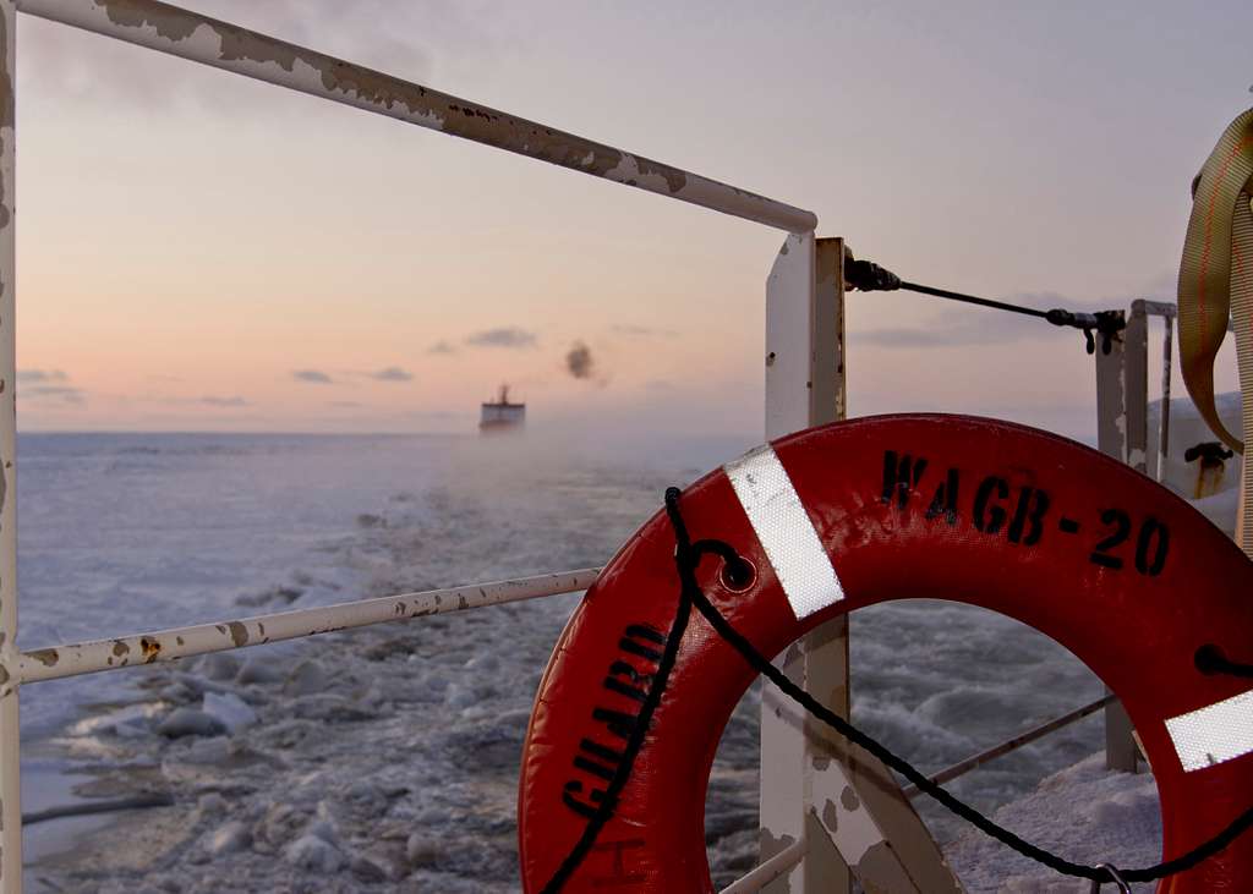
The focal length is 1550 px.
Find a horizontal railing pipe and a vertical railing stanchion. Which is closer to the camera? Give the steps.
Horizontal railing pipe: pixel (290, 624), depth ≈ 132.3 cm
Vertical railing stanchion: pixel (780, 423), depth ≈ 170.1 cm
Compare the depths: 132.3 < 170.1
Closer: horizontal railing pipe
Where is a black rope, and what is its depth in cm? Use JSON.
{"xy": [1055, 317], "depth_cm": 223.1}
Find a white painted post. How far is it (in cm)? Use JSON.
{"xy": [791, 740], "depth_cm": 171.8}
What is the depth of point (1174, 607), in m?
1.337
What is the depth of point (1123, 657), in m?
1.352
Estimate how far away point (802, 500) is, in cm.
136.5
